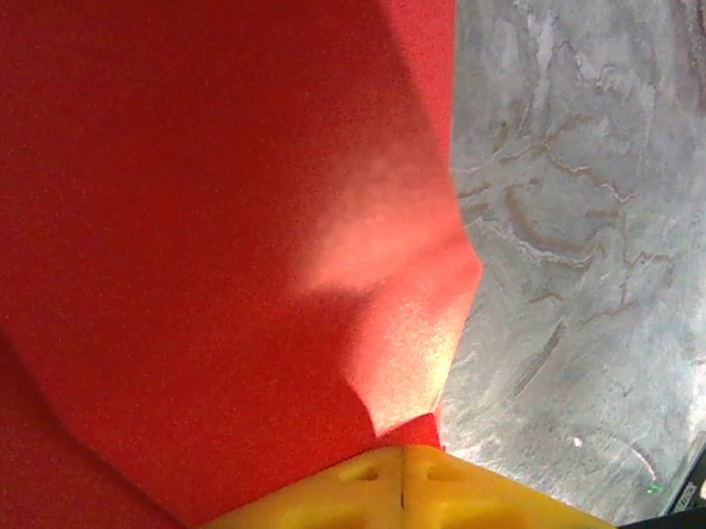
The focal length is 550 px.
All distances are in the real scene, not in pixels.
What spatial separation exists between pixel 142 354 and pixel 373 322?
0.033 metres

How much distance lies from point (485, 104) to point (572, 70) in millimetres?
32

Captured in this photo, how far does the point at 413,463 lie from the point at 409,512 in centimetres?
1.4

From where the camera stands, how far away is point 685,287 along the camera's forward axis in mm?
224

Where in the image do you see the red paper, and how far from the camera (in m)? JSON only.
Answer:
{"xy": [188, 186], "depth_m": 0.054}

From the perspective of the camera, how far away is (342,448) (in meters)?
0.081

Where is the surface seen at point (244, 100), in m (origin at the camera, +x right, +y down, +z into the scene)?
(-0.011, -0.017, 0.056)

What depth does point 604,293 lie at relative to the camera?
6.00 inches

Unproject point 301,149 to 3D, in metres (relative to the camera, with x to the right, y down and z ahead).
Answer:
(-0.006, -0.013, 0.062)

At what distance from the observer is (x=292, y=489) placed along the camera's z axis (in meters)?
0.075

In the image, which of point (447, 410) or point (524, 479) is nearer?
point (447, 410)

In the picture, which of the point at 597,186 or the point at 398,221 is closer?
the point at 398,221

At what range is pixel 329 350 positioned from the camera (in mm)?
74

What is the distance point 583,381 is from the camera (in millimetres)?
158

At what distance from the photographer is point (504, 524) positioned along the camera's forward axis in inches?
2.68

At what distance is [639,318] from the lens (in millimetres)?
185

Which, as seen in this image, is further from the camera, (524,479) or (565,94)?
(524,479)

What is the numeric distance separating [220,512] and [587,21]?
4.27 inches
